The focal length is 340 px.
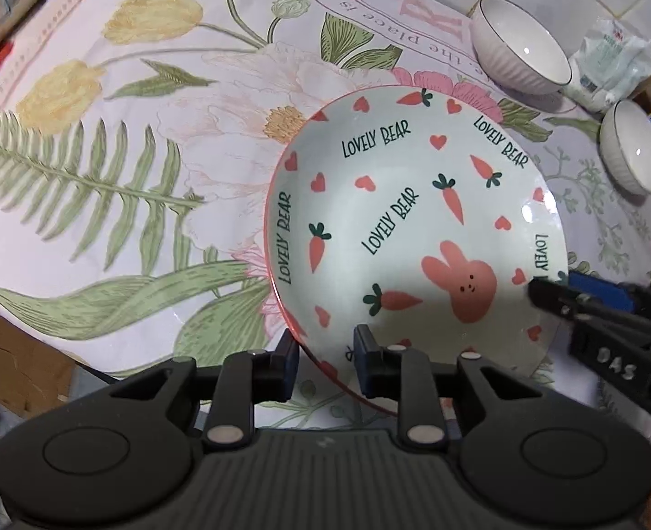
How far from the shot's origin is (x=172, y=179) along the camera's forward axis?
0.661 ft

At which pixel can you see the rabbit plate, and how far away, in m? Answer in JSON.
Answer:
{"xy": [412, 230], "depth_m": 0.199}

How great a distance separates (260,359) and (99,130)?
0.702ft

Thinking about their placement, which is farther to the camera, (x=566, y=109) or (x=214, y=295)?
(x=566, y=109)

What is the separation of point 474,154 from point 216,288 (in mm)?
187

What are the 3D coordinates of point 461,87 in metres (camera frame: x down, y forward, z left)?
(-0.161, 0.265, -0.125)

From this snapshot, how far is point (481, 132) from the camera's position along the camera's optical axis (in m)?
0.200

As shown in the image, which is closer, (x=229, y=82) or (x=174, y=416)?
(x=174, y=416)

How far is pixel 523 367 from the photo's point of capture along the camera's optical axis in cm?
17.1

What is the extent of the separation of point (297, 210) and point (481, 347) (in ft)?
0.430

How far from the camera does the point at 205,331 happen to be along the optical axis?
0.190 meters

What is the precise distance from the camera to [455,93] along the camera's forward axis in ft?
0.859

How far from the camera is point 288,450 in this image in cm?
5.7

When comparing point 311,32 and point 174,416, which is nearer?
point 174,416

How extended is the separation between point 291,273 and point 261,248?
0.053m

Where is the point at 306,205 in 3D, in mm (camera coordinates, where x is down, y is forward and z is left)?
(-31, 177, 10)

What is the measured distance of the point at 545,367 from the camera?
232 millimetres

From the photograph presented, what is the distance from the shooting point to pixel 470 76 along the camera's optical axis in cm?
27.2
